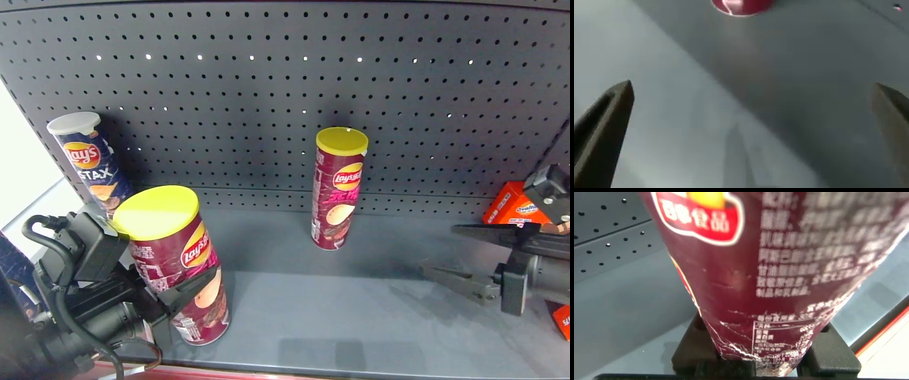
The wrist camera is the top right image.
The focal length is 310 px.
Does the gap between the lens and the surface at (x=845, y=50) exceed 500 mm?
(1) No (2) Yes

1

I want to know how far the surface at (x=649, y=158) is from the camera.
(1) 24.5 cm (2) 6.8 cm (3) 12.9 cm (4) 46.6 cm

1

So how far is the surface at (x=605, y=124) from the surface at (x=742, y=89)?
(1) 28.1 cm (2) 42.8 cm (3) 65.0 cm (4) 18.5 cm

4

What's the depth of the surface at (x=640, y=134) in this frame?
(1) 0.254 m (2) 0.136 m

1

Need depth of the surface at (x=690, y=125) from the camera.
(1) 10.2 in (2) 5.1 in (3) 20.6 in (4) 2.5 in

1

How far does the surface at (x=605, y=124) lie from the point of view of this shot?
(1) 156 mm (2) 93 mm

2

